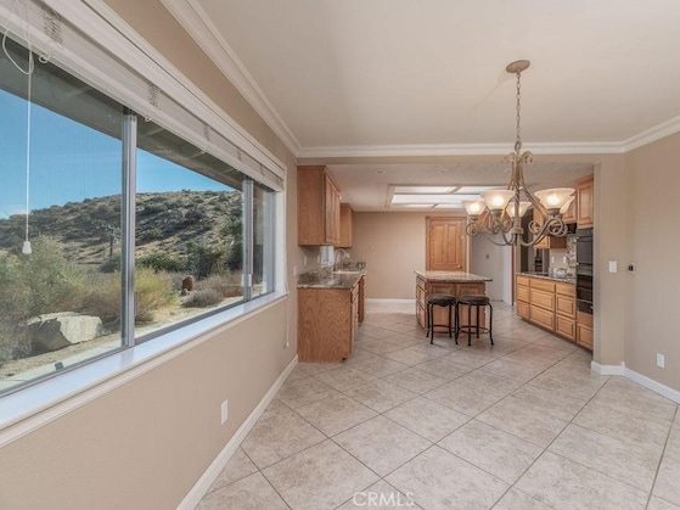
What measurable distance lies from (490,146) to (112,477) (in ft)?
12.2

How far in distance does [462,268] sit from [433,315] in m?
3.21

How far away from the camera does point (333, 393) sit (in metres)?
2.78

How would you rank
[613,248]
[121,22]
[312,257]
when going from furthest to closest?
[312,257] > [613,248] > [121,22]

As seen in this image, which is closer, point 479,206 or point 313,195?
point 479,206

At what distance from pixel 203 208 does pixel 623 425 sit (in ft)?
11.1

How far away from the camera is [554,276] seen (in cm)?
480

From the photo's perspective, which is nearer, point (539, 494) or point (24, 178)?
point (24, 178)

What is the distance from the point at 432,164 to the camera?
11.2 feet

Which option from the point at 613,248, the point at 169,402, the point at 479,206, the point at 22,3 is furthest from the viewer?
the point at 613,248

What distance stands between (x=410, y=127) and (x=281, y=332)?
7.53 feet

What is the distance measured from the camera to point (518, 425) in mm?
2209

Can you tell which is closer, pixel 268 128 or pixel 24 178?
pixel 24 178

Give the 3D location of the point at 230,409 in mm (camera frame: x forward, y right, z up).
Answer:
(1980, -678, -968)

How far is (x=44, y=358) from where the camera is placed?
1055 millimetres

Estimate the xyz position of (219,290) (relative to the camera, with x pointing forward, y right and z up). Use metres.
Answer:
(2.23, -0.84, -0.25)

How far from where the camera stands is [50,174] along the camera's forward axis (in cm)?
106

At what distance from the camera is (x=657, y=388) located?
2.67 metres

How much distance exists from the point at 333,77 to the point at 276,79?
1.30ft

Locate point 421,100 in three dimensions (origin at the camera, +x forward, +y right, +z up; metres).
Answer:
(2.33, 0.63, 1.18)

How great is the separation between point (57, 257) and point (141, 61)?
2.61 feet

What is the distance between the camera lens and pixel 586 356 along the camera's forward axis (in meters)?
3.65

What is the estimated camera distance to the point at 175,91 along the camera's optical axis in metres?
1.45
